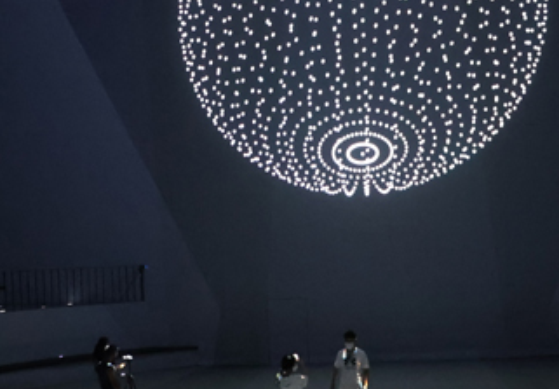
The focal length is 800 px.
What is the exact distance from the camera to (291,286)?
14.2 m

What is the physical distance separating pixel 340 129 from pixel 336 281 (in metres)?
2.79

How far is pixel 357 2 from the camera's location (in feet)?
44.3

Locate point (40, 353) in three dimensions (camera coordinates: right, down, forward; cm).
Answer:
(-394, 263, 1322)

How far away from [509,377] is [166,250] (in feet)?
20.9

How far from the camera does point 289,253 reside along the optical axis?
14.2 metres

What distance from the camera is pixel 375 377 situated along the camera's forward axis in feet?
40.2

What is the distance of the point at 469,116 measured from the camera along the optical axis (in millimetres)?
13621

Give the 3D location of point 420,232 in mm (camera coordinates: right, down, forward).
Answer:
(2487, 682, 14046)

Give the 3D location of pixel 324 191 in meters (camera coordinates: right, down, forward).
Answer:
(0.80, -0.05, 14.03)

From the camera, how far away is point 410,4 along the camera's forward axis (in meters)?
13.5

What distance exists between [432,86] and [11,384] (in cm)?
808

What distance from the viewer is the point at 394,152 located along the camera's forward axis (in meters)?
13.0

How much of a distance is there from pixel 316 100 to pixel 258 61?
1.22 meters

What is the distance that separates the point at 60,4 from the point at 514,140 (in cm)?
838

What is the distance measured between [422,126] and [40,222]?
6.99 m

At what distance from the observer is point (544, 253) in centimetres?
1400

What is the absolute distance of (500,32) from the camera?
1352 cm
